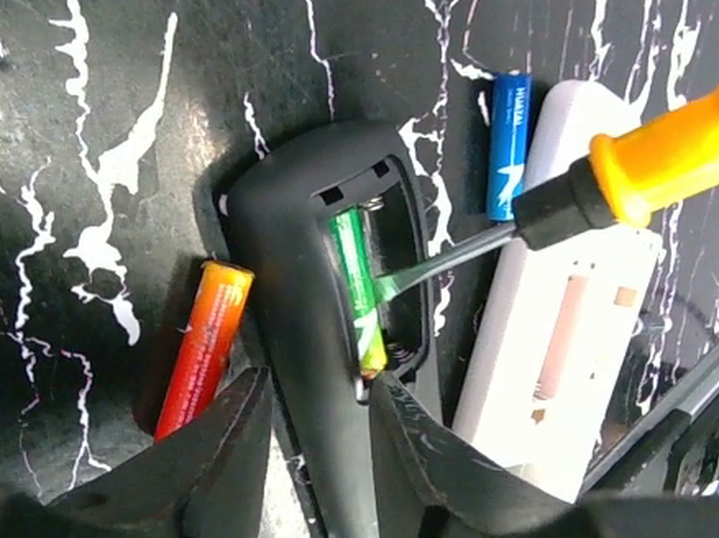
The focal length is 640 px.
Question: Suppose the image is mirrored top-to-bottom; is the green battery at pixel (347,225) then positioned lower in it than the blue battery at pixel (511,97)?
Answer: No.

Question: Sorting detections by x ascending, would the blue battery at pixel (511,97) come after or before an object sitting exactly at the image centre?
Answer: After.

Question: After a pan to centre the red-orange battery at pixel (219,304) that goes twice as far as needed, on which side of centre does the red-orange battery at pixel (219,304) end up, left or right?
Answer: Right.

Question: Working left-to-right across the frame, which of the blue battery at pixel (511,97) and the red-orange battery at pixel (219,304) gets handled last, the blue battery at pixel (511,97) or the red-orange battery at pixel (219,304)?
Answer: The blue battery.

